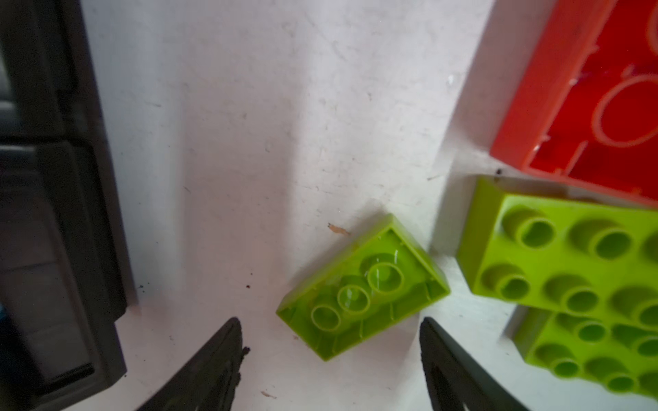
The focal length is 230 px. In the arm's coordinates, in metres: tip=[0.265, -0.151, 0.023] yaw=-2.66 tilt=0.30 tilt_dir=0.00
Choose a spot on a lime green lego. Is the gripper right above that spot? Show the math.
Lime green lego: pixel (382, 280)
Spot straight below the gripper: (332, 325)
Gap right in the picture ≈ 0.019 m
Gap up in the picture ≈ 0.023 m
Picture right, in the arm's axes = (cos(yaw), sin(yaw)) = (cos(-2.66), sin(-2.66)) = (-0.886, -0.463)
Picture up, in the arm's axes = (-sin(yaw), cos(yaw)) = (0.463, -0.886)
Move = gap right * picture right + gap up * picture up = 0.019 * (-0.886, -0.463) + 0.023 * (0.463, -0.886) = (-0.006, -0.029) m
Target = tip + move = (0.265, -0.151) + (-0.006, -0.029) = (0.259, -0.180) m
Distance to move = sqrt((-0.006)^2 + (-0.029)^2) = 0.030 m
Lined up (within 0.02 m)? 0.030 >= 0.02, so no
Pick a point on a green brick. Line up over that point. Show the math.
Green brick: pixel (551, 348)
Spot straight below the gripper: (332, 325)
Gap right in the picture ≈ 0.081 m
Gap up in the picture ≈ 0.005 m, after correcting for the viewing angle (in raw pixels, the point is below the landing spot)
Picture right, in the arm's axes = (cos(yaw), sin(yaw)) = (cos(-2.66), sin(-2.66)) = (-0.886, -0.463)
Picture up, in the arm's axes = (-sin(yaw), cos(yaw)) = (0.463, -0.886)
Move = gap right * picture right + gap up * picture up = 0.081 * (-0.886, -0.463) + 0.005 * (0.463, -0.886) = (-0.069, -0.042) m
Target = tip + move = (0.265, -0.151) + (-0.069, -0.042) = (0.196, -0.193) m
Distance to move = sqrt((-0.069)^2 + (-0.042)^2) = 0.081 m
Lined up before the move (within 0.02 m)? 0.081 >= 0.02, so no
